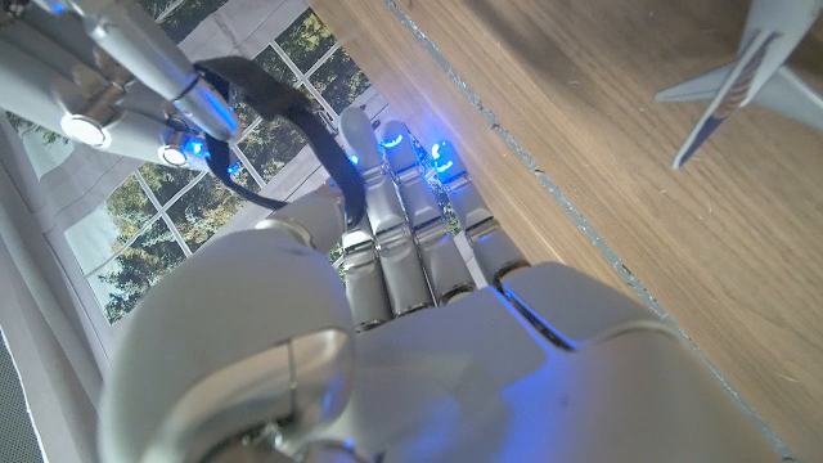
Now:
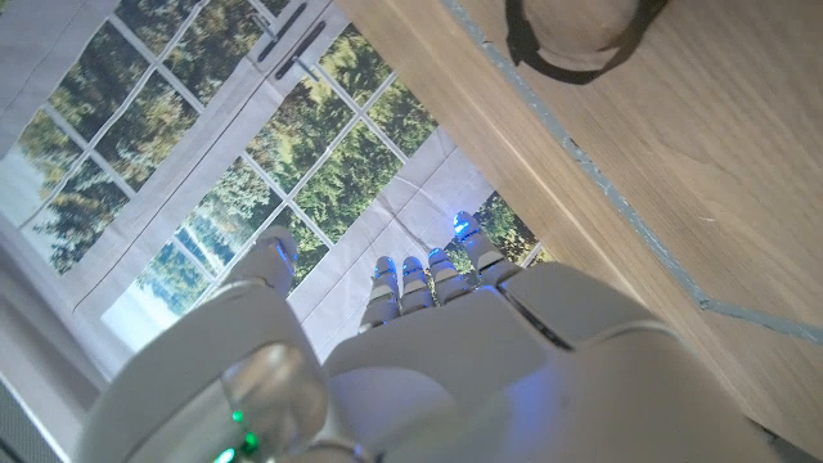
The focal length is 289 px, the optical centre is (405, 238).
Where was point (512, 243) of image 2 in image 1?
hidden
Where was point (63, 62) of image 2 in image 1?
hidden
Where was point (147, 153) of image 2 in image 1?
[209, 219]
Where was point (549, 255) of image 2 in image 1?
hidden
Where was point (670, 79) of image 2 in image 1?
[735, 246]
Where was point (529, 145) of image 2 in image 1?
[574, 257]
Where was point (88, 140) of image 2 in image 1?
[162, 204]
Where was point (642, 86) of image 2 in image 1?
[703, 244]
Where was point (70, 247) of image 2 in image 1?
[125, 297]
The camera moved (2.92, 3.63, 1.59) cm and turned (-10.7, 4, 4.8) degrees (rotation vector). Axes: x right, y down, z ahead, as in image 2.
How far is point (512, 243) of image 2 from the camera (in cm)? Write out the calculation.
In image 1: hidden, so can't triangulate
Depth by eye: about 52.1 cm
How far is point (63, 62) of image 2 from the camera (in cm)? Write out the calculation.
In image 1: hidden, so can't triangulate
Depth by eye: about 52.4 cm
